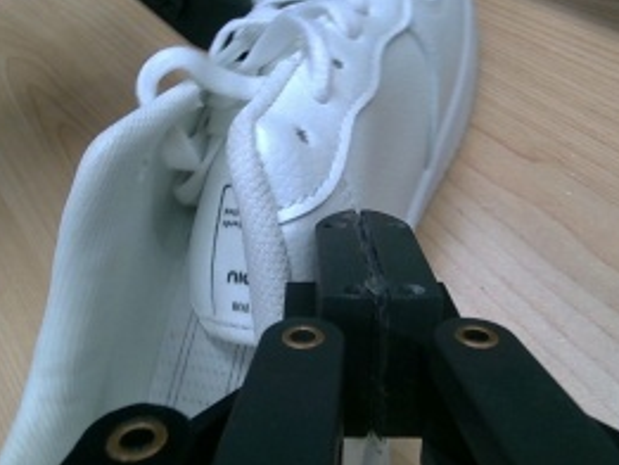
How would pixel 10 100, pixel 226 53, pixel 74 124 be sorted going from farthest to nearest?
1. pixel 10 100
2. pixel 74 124
3. pixel 226 53

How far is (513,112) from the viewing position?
0.203 metres

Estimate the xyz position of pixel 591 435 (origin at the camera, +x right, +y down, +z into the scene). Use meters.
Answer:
(0.030, 0.021, 0.054)

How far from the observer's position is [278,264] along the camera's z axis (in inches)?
4.33

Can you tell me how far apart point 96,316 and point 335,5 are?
0.111m

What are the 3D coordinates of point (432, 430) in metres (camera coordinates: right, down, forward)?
(0.018, 0.029, 0.075)

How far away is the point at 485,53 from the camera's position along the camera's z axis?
0.722 ft

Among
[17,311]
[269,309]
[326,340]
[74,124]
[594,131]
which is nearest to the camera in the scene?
[326,340]

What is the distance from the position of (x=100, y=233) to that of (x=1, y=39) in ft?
0.983

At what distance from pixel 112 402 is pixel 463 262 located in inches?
4.74

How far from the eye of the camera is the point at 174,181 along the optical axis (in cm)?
15.2

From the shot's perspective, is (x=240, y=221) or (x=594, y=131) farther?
(x=594, y=131)

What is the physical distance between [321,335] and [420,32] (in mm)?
125

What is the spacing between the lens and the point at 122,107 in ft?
0.901

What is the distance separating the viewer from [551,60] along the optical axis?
20.8cm

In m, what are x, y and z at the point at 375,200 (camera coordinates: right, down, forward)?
(0.019, -0.009, 0.147)

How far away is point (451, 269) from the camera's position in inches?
7.16

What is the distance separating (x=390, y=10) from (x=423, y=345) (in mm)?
118

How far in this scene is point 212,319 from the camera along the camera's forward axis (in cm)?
13.6

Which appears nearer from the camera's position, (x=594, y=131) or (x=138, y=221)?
(x=138, y=221)

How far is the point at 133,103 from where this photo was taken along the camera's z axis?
273mm

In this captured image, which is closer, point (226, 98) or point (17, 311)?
point (226, 98)

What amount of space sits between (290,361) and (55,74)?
30.3 centimetres
